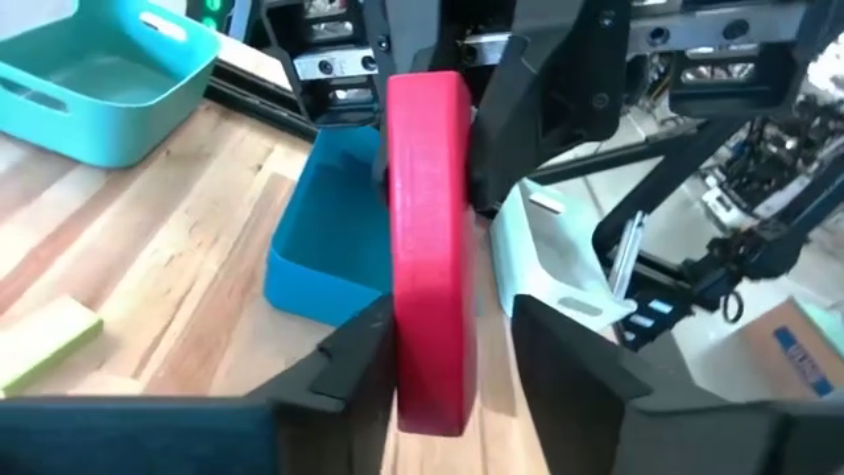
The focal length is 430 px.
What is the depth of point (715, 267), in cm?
71.5
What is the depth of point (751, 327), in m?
2.750
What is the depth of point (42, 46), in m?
0.401
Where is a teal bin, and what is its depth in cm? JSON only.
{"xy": [107, 71], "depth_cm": 45.9}
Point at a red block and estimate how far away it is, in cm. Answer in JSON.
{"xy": [429, 106], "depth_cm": 9.2}
